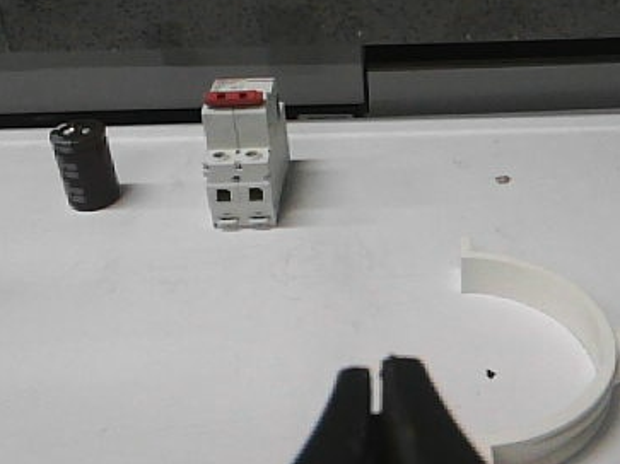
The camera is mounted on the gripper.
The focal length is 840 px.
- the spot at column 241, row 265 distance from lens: 44.6 cm
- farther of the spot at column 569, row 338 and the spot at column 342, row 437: the spot at column 569, row 338
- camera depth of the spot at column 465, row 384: 35.9 cm
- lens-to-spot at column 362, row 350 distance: 38.3 cm
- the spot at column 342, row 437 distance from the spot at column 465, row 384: 27.8 cm
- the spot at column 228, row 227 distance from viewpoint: 47.6 cm
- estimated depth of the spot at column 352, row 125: 57.2 cm
